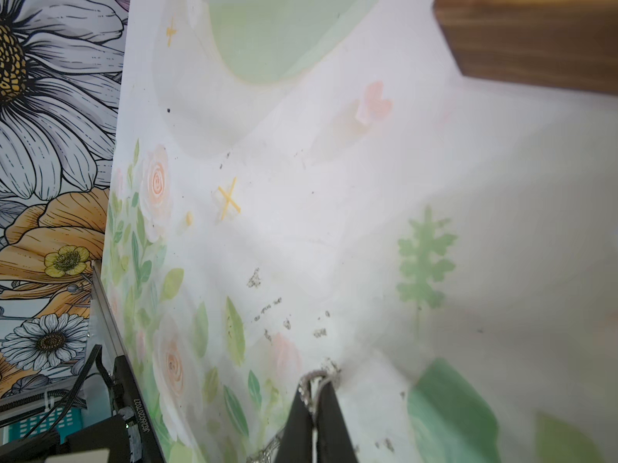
3D distance between the surface at (583,406) and the surface at (323,196) (m) = 0.114
d(the surface at (96,278), the surface at (600,43)) (m) = 0.637
the surface at (96,278) depth estimate (m) = 0.483
the surface at (600,43) depth from viewpoint (m) = 0.066
shallower of the surface at (323,196) and the surface at (240,108) = surface at (323,196)
estimated depth of the surface at (583,406) (m) = 0.071
sensor-to-surface at (581,218) distance (m) = 0.072
